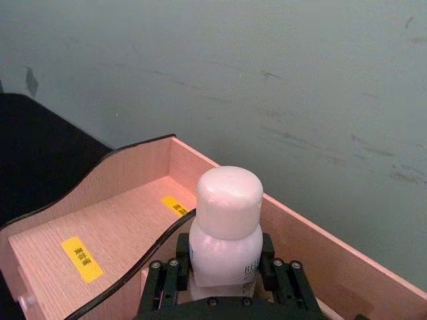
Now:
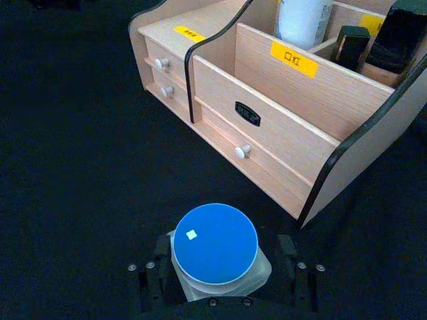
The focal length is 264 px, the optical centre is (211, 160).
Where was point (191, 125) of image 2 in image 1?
out of view
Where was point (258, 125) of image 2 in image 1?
out of view
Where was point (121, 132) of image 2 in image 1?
out of view
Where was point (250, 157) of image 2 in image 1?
out of view
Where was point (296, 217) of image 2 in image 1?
out of view
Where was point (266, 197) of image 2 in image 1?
out of view
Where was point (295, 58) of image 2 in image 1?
out of view
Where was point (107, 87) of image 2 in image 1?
out of view
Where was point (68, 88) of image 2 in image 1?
out of view
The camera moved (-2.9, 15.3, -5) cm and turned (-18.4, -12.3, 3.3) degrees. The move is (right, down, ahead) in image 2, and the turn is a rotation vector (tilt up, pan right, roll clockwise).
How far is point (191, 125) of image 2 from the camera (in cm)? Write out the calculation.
Match in image 1: out of view, so can't triangulate
Estimated depth ≈ 31.2 cm
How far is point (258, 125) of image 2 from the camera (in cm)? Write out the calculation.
Match in image 1: out of view, so can't triangulate
Estimated depth ≈ 22.0 cm
